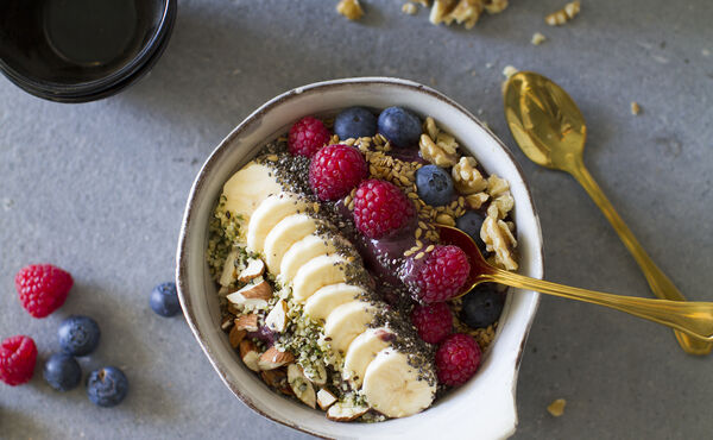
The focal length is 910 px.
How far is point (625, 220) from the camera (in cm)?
38.1
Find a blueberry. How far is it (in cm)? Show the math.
Pixel: (399, 126)
Edges: (382, 112), (417, 140)
Size in pixels = √((417 - 382)² + (140 - 112)²) = 45 px
Real size ≈ 1.7 cm
Distance from the camera = focal length · real size / size in pixels = 910 · 1.7 / 45 = 34.4 cm
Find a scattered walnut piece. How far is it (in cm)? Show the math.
Pixel: (499, 242)
Edges: (487, 215), (512, 269)
Size in pixels = √((512 - 487)² + (269 - 215)²) = 60 px
Real size ≈ 2.2 cm
Distance from the camera = focal length · real size / size in pixels = 910 · 2.2 / 60 = 33.4 cm
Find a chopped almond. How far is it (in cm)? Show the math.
Pixel: (301, 385)
Edges: (289, 365), (314, 407)
Size in pixels = √((314 - 289)² + (407 - 365)²) = 49 px
Real size ≈ 1.8 cm
Distance from the camera = focal length · real size / size in pixels = 910 · 1.8 / 49 = 33.4 cm
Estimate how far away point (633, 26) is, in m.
0.385
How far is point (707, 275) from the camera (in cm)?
38.0
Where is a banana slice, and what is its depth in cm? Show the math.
Pixel: (396, 385)
Edges: (370, 363), (424, 408)
Size in pixels = √((424 - 370)² + (408 - 363)²) = 70 px
Real size ≈ 2.6 cm
Distance from the camera = focal length · real size / size in pixels = 910 · 2.6 / 70 = 33.8 cm
